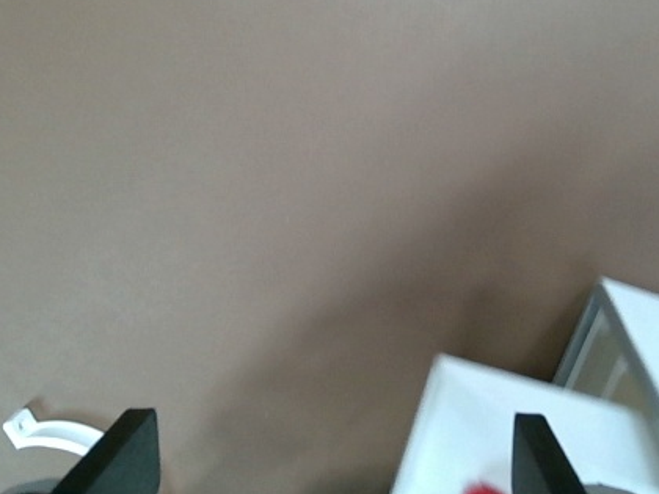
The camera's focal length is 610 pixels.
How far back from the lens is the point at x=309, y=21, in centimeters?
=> 40.1 centimeters, roughly.
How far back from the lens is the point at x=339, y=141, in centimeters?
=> 42.7 centimeters, roughly.
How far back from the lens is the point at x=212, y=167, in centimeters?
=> 45.6 centimeters, roughly.
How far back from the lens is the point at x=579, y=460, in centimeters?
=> 25.4 centimeters, roughly.
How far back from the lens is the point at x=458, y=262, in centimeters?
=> 44.2 centimeters, roughly.
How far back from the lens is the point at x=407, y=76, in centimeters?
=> 40.0 centimeters, roughly.
